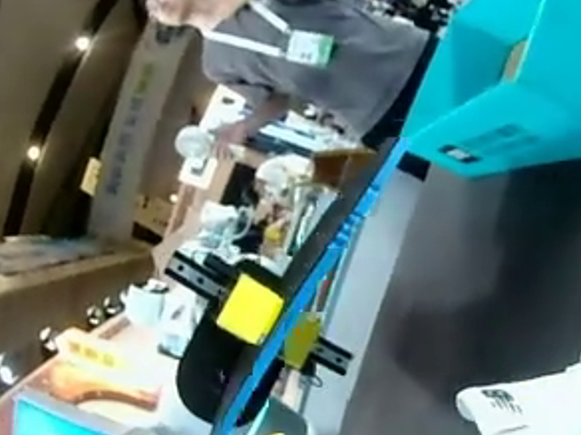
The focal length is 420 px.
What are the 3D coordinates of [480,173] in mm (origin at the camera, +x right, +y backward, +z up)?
(297, -619, 77)

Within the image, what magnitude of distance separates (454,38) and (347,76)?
456 millimetres

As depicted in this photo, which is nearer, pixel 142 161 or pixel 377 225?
pixel 377 225

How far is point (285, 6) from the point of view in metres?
1.087

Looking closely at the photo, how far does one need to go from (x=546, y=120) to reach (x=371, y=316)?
1083 millimetres

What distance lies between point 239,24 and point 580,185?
40.73 inches

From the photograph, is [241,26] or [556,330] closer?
[556,330]

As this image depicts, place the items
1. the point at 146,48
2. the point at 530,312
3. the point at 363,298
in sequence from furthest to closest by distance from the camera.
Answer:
1. the point at 146,48
2. the point at 363,298
3. the point at 530,312

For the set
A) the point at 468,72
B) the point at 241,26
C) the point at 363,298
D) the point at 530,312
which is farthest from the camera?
the point at 363,298

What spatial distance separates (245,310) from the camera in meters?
0.187

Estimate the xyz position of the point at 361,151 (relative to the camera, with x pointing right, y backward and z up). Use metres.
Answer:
(0.246, -1.495, 0.238)

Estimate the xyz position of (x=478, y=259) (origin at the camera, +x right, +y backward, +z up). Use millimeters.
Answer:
(265, -548, -56)

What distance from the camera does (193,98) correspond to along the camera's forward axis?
6835mm

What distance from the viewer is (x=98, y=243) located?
7.372m

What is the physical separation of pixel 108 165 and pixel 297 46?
23.048 feet

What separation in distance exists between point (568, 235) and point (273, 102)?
3.293ft

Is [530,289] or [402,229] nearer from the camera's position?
[530,289]

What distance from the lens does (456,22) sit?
697mm

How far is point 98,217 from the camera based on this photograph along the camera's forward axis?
24.338 feet

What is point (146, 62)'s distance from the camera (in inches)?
265.57

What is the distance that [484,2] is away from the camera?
1.988 ft

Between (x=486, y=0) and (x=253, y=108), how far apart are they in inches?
30.67

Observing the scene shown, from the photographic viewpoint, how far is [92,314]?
6080 mm
